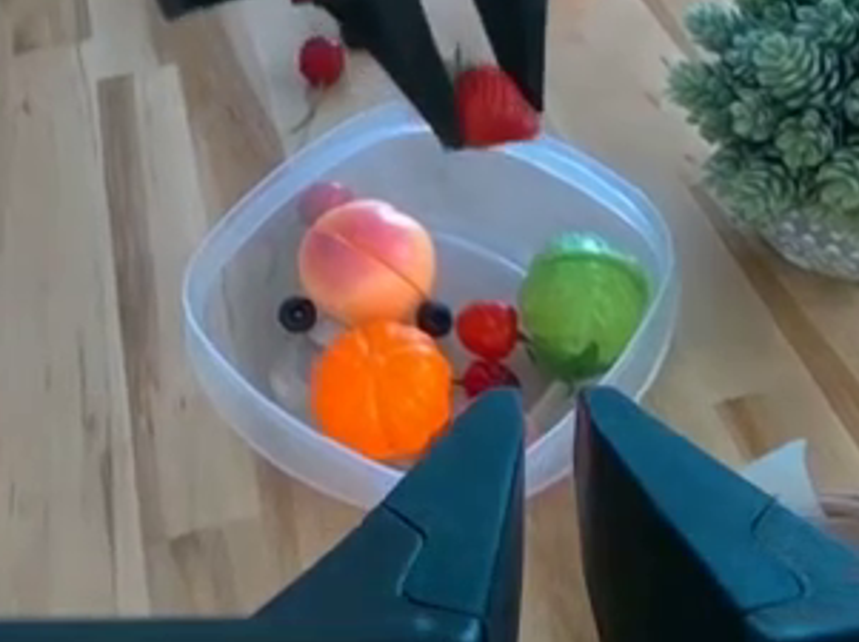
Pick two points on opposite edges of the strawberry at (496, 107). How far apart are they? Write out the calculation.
Real size ≈ 3.1 cm
Edge pixels: (489, 65), (502, 144)
Apparent size = √((502 - 489)² + (144 - 65)²) = 80 px
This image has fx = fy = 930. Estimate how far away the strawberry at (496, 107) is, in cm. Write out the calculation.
Depth = focal length · real size / apparent size = 930 · 3.1 / 80 = 36.0 cm
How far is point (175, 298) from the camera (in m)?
0.429
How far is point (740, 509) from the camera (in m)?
0.074
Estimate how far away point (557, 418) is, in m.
0.379
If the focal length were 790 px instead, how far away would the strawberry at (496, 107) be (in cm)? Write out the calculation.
Depth = focal length · real size / apparent size = 790 · 3.1 / 80 = 30.6 cm
